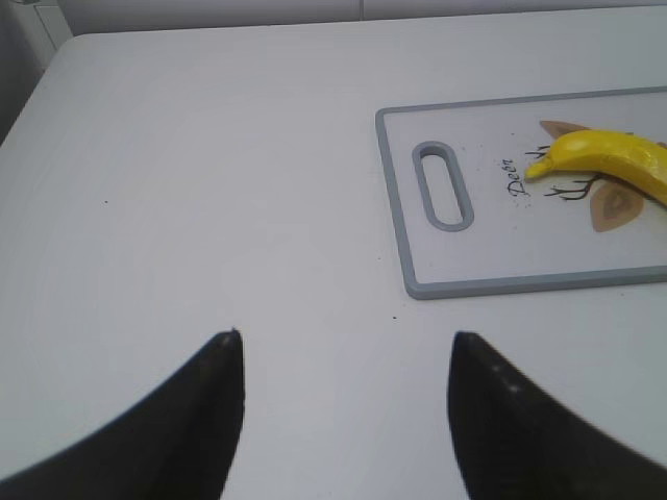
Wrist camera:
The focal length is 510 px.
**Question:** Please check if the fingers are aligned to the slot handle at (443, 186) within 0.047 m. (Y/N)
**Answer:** N

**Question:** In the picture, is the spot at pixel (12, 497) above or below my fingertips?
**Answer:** Below

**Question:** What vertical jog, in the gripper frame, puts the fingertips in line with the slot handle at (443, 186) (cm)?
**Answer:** Down 4.9 cm

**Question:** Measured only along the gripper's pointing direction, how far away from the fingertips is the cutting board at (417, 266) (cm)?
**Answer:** Approximately 27.1 cm

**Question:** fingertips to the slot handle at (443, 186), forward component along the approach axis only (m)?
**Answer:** Approximately 0.348 m

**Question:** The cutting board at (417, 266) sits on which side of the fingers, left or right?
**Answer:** Right

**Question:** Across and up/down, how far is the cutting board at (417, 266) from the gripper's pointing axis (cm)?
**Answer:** Right 6.1 cm and down 9.3 cm

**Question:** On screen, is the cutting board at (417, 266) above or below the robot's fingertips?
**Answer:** Above

